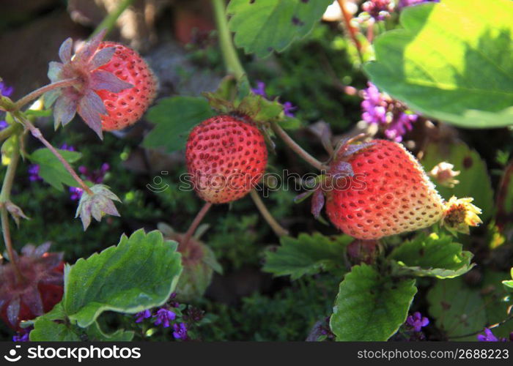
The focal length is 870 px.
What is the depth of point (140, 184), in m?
0.29
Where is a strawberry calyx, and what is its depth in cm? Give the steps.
Position in the image: (83, 83)
Edges: (64, 125), (98, 33)
Size in pixels = sqrt((98 - 64)**2 + (125 - 33)**2) = 98 px
Real size ~ 2.5 cm
Depth = focal length * real size / size in pixels = 870 * 2.5 / 98 = 22.2 cm
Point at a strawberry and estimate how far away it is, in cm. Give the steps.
Position in the image: (381, 192)
Edges: (330, 173), (443, 206)
Size in pixels = sqrt((443 - 330)**2 + (206 - 173)**2) = 118 px
Real size ~ 3.1 cm
Depth = focal length * real size / size in pixels = 870 * 3.1 / 118 = 22.9 cm
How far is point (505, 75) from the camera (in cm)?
21.2
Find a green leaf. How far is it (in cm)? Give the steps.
Position in the image: (122, 277)
Edges: (64, 304), (178, 254)
Size in pixels = sqrt((178 - 64)**2 + (304 - 254)**2) = 124 px
Real size ~ 3.1 cm
Depth = focal length * real size / size in pixels = 870 * 3.1 / 124 = 21.8 cm
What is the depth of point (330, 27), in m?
0.33
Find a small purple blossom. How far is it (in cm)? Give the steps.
Position in the image: (386, 113)
Edges: (363, 93), (407, 131)
Size in pixels = sqrt((407 - 363)**2 + (131 - 93)**2) = 58 px
Real size ~ 1.8 cm
Depth = focal length * real size / size in pixels = 870 * 1.8 / 58 = 27.0 cm
